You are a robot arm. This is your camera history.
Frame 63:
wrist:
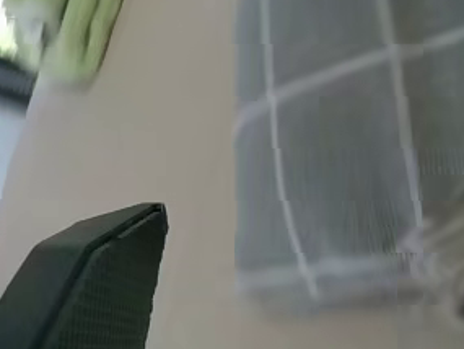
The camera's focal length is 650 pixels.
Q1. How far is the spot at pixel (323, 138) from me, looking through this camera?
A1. Around 0.138 metres

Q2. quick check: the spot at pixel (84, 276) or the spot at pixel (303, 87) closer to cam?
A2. The spot at pixel (84, 276)

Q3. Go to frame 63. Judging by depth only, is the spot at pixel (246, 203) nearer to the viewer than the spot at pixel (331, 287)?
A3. No

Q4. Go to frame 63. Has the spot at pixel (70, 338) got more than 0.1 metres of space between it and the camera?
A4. No

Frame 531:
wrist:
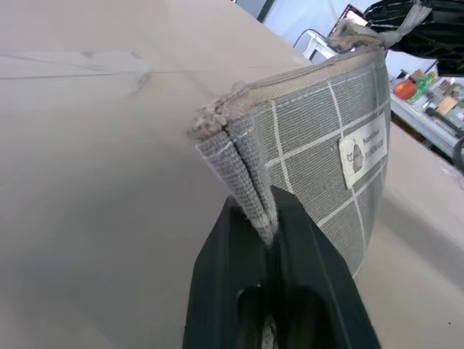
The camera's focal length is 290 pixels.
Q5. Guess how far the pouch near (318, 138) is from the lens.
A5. Around 0.120 metres

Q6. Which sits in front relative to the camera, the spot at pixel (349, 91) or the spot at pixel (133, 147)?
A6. The spot at pixel (349, 91)

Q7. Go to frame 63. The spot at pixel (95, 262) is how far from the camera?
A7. Around 0.076 metres

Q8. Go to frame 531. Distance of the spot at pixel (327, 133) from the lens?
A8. Around 0.125 metres

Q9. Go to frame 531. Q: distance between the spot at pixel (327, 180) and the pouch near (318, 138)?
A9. Around 0.020 metres

